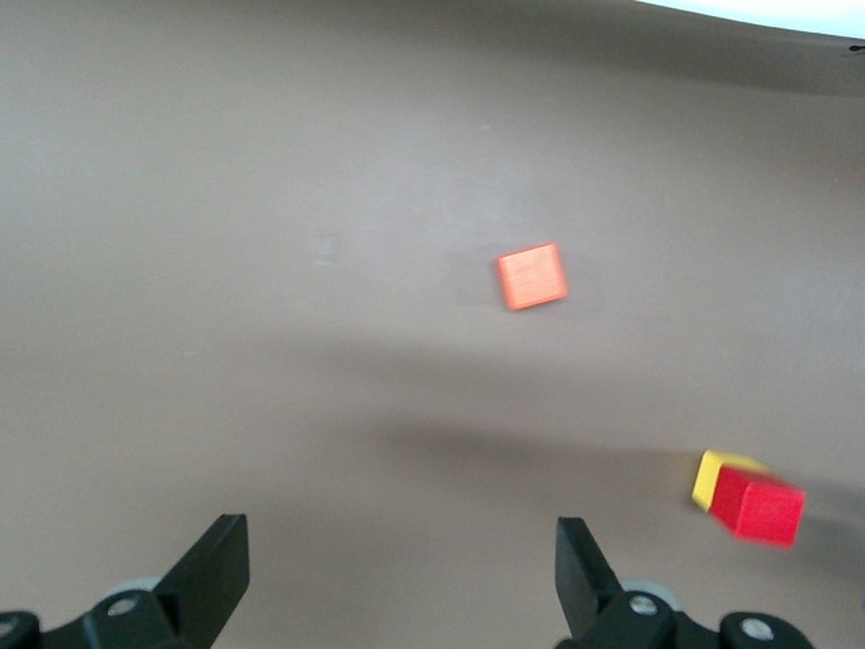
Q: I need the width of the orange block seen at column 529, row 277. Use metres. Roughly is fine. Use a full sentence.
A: The true width of the orange block seen at column 529, row 277 is 0.05 m.
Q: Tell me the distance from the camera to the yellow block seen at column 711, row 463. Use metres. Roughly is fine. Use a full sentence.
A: From where the picture was taken, the yellow block seen at column 711, row 463 is about 0.50 m away.
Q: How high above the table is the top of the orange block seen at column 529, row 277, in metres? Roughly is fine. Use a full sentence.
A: The top of the orange block seen at column 529, row 277 is 0.04 m above the table.
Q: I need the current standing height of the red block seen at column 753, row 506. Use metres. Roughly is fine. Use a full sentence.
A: The red block seen at column 753, row 506 rises 0.09 m from the table.
